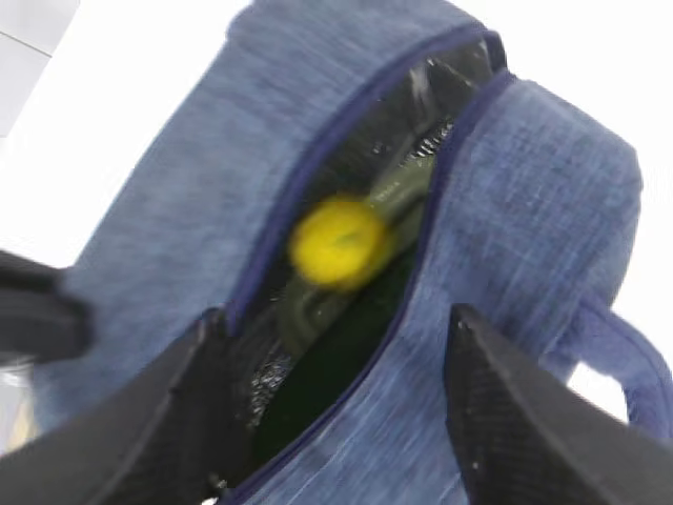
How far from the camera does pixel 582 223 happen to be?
126mm

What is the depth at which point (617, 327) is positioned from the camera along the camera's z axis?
0.392ft

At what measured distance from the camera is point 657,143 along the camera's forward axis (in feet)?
0.946

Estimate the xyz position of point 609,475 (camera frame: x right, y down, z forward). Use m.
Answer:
(0.031, 0.028, 0.061)

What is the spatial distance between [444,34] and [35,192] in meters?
0.521

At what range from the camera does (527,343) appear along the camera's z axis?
12.5 cm

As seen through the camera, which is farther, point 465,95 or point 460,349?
point 465,95

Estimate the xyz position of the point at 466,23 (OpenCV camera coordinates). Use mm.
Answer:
(37, -61, 150)

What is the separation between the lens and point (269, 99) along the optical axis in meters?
0.142

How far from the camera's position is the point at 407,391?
0.133 metres

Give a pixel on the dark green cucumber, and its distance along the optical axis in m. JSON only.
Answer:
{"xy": [404, 189], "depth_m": 0.156}

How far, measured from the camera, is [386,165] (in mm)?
162

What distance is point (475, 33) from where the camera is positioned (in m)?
0.151

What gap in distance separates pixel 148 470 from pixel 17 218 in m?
0.567

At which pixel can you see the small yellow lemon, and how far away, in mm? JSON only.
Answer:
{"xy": [337, 241], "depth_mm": 153}

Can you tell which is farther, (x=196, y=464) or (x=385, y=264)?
(x=385, y=264)

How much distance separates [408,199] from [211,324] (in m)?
0.074

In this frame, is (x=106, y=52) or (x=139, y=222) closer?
(x=139, y=222)
